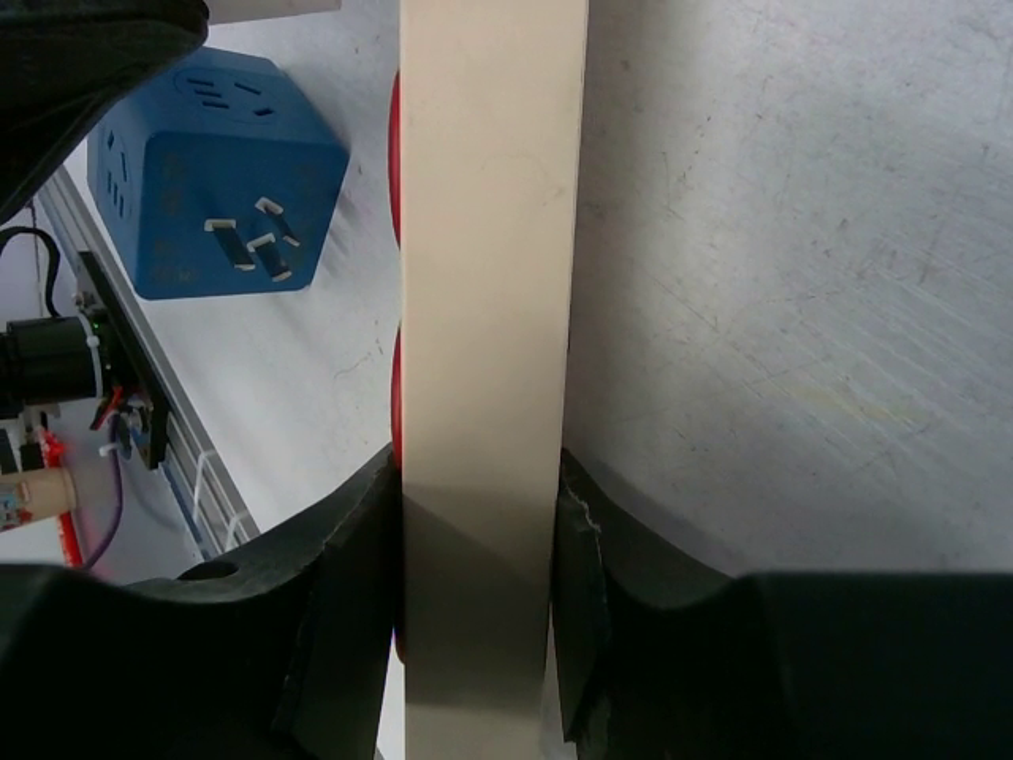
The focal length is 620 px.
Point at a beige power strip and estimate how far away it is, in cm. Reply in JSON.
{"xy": [491, 70], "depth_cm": 9.3}
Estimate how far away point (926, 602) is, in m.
0.033
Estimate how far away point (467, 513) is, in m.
0.112
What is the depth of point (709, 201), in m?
0.115
